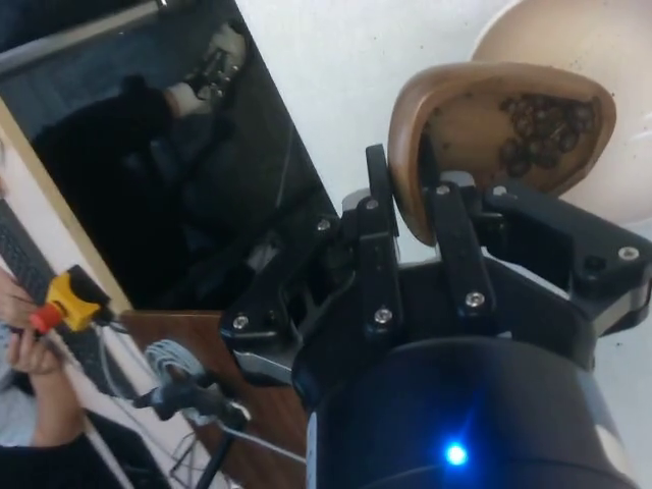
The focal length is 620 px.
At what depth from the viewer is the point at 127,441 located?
131.6 cm

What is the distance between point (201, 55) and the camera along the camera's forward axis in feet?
4.88

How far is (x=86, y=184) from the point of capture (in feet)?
4.40

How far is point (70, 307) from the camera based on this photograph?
94.3 cm

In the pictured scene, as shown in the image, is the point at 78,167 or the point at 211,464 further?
the point at 78,167

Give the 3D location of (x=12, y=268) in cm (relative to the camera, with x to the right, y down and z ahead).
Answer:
(-55.7, 2.3, 110.1)

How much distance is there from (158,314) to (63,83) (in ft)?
4.24

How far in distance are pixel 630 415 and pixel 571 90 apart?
28.7 cm

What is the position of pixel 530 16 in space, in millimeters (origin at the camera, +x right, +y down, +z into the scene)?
(97, -115, 302)

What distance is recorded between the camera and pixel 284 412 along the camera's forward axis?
2.652 ft

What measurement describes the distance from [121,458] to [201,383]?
2.302 feet

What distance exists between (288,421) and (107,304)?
366 millimetres

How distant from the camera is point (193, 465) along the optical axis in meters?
1.16

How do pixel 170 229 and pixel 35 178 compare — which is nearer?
pixel 35 178

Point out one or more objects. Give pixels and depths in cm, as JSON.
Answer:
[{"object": "brown cup", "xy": [488, 128], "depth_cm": 23.9}, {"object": "white bowl", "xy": [592, 42], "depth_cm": 31.1}]

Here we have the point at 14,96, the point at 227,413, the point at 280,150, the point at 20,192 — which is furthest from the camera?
the point at 14,96

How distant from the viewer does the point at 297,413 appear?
78.7 cm

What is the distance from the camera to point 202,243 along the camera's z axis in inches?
71.03
